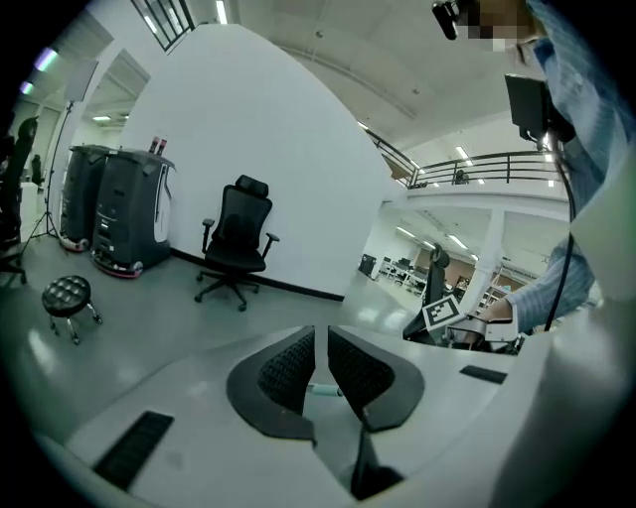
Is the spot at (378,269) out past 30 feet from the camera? No
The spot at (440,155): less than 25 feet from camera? Yes
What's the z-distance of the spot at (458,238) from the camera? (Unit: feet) 13.9 feet
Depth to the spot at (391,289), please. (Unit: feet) 14.6 feet
